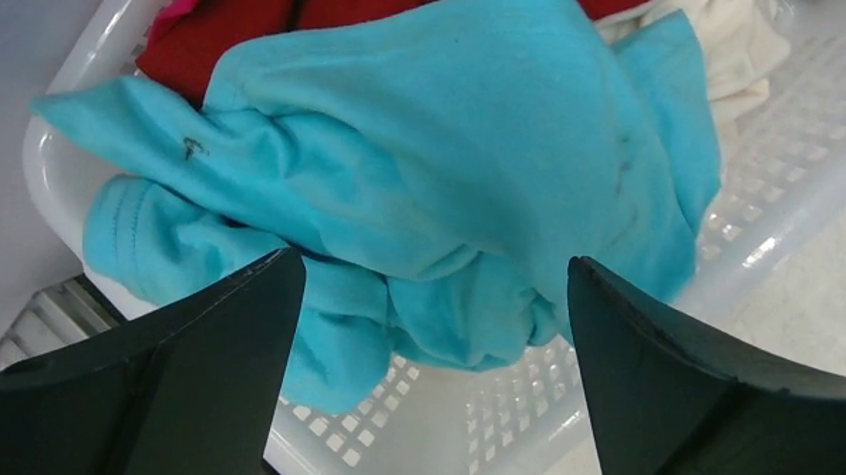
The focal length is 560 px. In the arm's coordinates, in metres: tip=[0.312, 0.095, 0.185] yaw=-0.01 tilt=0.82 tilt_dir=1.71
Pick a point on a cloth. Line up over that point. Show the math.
Cloth: pixel (450, 147)
Going straight down, the gripper lands at: (462, 241)
Error right in the picture ≈ -0.002 m
Error up in the picture ≈ 0.033 m
Picture right, in the arm's axes = (cos(yaw), sin(yaw)) = (cos(-0.01), sin(-0.01)) = (1.000, -0.010)
Picture up, in the arm's axes = (-sin(yaw), cos(yaw)) = (0.010, 1.000)
Move = error right · picture right + error up · picture up = -0.002 · (1.000, -0.010) + 0.033 · (0.010, 1.000) = (-0.002, 0.033) m
New position = tip + move = (0.312, 0.095) + (-0.002, 0.033) = (0.310, 0.128) m
Distance to move = √((-0.002)² + 0.033²) = 0.033 m
Lined up before moving (within 0.02 m)? 0.033 ≥ 0.02, so no
